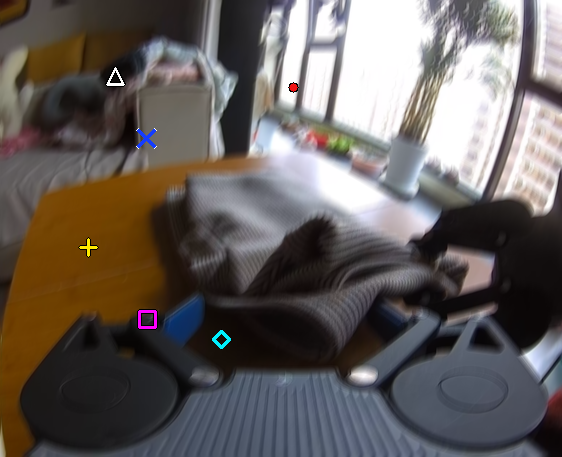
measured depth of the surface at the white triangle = 649 mm.
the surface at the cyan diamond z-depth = 194 mm.
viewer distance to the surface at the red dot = 3472 mm.
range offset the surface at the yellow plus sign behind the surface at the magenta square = 166 mm.
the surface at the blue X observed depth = 727 mm.
